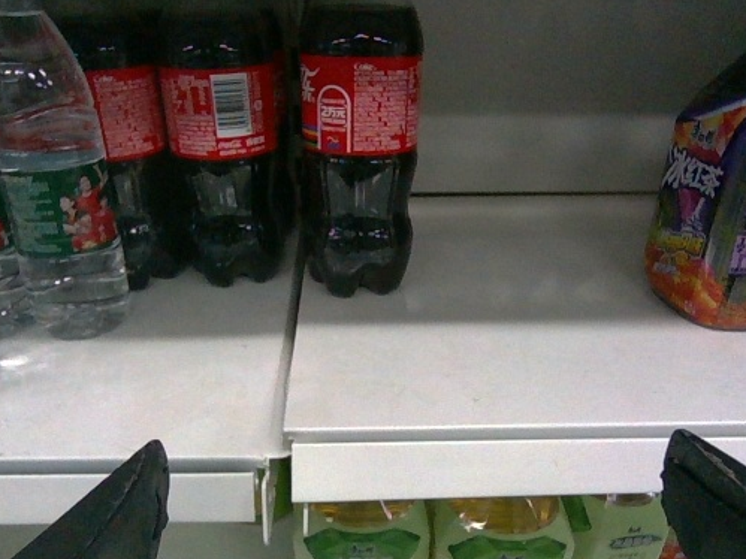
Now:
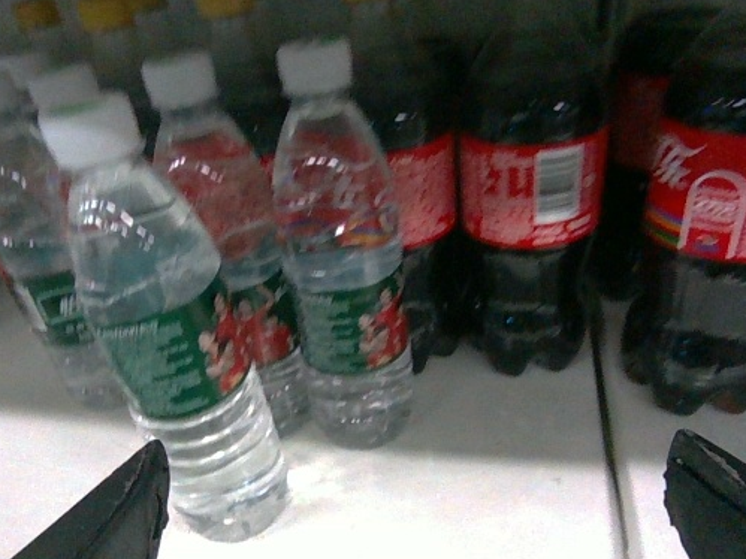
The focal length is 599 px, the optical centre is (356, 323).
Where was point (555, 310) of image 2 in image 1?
[250, 222]
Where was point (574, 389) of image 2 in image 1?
[274, 292]
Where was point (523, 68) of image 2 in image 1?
[198, 11]
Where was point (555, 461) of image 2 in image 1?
[246, 335]
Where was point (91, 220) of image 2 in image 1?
out of view
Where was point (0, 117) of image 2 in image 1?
out of view
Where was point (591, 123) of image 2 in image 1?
[255, 59]
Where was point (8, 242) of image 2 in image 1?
out of view
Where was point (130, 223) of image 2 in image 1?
out of view
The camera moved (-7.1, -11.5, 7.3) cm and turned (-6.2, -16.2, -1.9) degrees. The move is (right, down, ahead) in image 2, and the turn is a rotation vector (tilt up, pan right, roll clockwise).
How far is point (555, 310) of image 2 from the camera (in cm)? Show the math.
In image 1: (250, 222)
Lens distortion: small
Corrected for the turn = (250, 222) rotated by (6.2, 16.2, 1.9) degrees = (425, 154)
Shift in y = 154 − 310 = -156 px
Pixels from centre = 154 − 323 = -169 px
Depth = (focal length × move down − pixels from centre × move ahead) / shift = (599 × (-11.5) − (-169) × 7.3) / (-156) = (-6888.5 − (-1233.7)) / (-156) = -5654.8 / (-156) = 36.2 cm
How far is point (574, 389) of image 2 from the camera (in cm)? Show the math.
In image 1: (274, 292)
Lens distortion: small
Corrected for the turn = (274, 292) rotated by (6.2, 16.2, 1.9) degrees = (447, 226)
Shift in y = 226 − 389 = -163 px
Pixels from centre = 226 − 323 = -97 px
Depth = (focal length × move down − pixels from centre × move ahead) / shift = (599 × (-11.5) − (-97) × 7.3) / (-163) = (-6888.5 − (-708.1)) / (-163) = -6180.4 / (-163) = 37.9 cm
